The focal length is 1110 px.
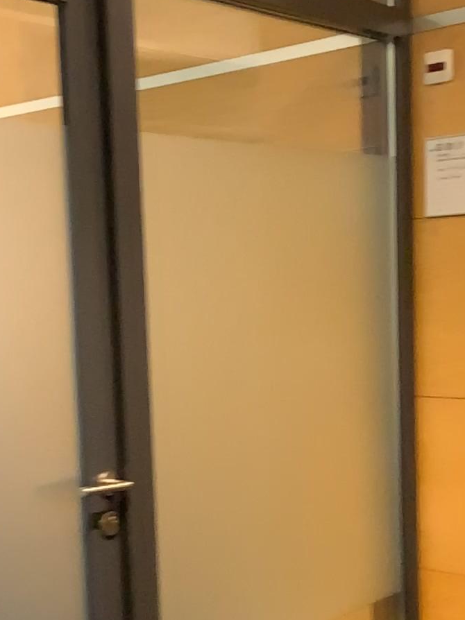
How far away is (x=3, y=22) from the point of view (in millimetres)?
4378

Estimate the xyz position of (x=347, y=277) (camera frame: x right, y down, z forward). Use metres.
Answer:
(0.33, -0.09, 3.23)

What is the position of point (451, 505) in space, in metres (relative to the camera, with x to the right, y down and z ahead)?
(0.61, 0.55, 3.09)

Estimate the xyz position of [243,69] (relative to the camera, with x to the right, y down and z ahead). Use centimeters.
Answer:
(3, -74, 349)

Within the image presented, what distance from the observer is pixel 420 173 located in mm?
3111

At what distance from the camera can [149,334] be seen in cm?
238

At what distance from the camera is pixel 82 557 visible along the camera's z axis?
226 cm

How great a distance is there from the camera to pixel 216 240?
8.46ft

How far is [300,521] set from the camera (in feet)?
9.66

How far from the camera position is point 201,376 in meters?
2.52

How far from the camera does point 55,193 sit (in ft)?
7.29

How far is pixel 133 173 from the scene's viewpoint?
233 centimetres
